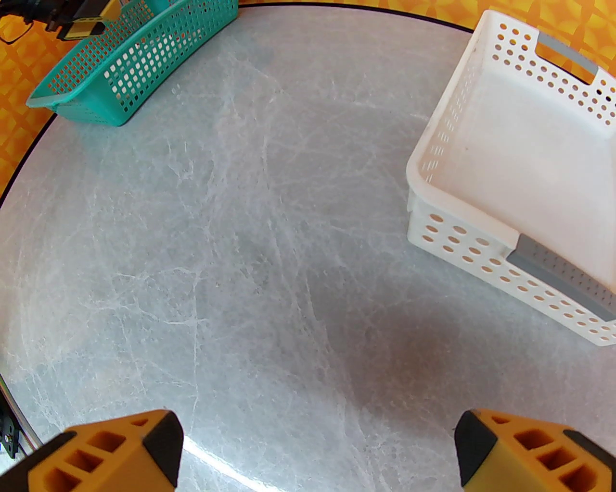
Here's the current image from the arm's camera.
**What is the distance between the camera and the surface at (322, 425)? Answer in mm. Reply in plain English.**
Measured from the camera, the surface at (322, 425) is 190 mm away.

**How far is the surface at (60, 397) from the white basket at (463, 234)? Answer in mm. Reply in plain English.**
As the crow flies, the surface at (60, 397) to the white basket at (463, 234) is 368 mm.

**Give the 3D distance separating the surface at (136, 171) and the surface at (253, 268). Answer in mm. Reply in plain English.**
Straight-line distance, the surface at (136, 171) to the surface at (253, 268): 188 mm.

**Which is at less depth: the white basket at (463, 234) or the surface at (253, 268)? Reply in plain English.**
Looking at the white basket at (463, 234) and the surface at (253, 268), what sits nearer the lens is the white basket at (463, 234).

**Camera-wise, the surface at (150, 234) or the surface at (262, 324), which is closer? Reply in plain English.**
Looking at the surface at (150, 234) and the surface at (262, 324), what sits nearer the lens is the surface at (262, 324).

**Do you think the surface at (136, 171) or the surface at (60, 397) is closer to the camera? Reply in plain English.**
Of the surface at (136, 171) and the surface at (60, 397), the one in front from the camera's view is the surface at (60, 397).

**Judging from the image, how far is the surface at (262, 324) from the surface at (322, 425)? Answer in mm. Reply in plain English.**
The Euclidean distance from the surface at (262, 324) to the surface at (322, 425) measures 80 mm.

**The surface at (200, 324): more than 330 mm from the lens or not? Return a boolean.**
False

